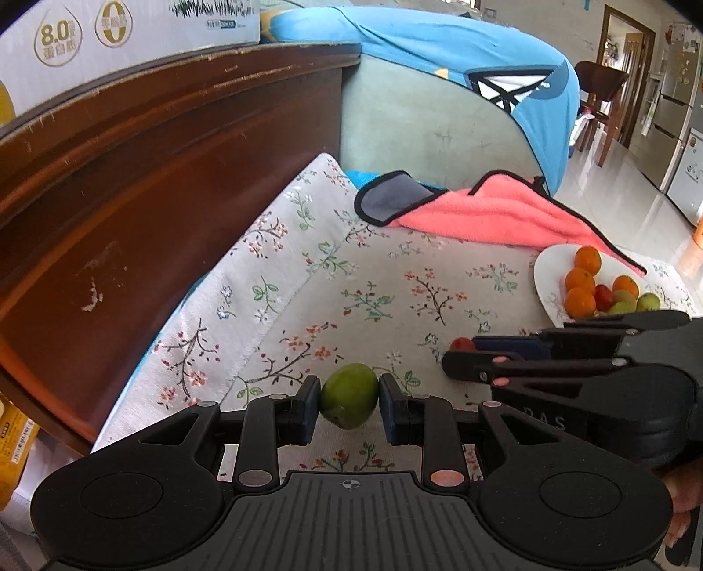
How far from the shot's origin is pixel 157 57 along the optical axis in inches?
5.40

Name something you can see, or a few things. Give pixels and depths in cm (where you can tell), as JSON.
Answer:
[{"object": "green fruit", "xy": [349, 401], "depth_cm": 13.6}, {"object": "tomato", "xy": [462, 344]}]

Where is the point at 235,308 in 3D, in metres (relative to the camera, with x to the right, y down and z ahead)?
(-0.083, 0.003, 0.222)

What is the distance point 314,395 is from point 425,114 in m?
0.39

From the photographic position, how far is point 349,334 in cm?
22.7

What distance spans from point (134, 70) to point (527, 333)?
0.33 metres

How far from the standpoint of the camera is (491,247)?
321 mm

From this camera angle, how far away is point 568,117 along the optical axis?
11.93 inches

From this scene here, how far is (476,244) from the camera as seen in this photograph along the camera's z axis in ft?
1.05

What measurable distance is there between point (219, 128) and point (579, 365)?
0.25 m

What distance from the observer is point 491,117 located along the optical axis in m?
0.34

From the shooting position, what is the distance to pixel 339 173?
0.36 m

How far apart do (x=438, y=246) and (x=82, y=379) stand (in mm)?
311

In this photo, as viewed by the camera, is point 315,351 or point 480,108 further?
point 480,108

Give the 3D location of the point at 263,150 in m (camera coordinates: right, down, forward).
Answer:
(-0.076, -0.130, 0.251)

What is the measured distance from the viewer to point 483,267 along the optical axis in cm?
29.5

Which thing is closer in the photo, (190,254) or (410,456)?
(410,456)

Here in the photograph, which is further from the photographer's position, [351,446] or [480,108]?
[480,108]
